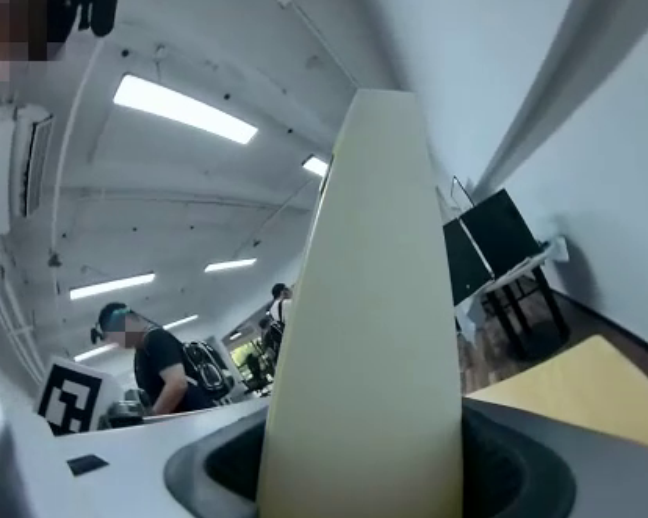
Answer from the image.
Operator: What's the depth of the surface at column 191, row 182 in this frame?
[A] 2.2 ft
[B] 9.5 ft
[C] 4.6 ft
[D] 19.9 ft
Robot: B
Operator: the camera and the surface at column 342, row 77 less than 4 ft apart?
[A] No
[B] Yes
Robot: A
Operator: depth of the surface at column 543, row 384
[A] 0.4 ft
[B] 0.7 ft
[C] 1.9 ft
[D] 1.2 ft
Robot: D
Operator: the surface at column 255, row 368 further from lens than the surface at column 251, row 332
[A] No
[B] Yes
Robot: A
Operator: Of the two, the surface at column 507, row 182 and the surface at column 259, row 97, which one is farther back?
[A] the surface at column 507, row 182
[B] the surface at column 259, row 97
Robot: B
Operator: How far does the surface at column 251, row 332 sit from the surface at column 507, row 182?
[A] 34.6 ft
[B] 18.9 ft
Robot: B
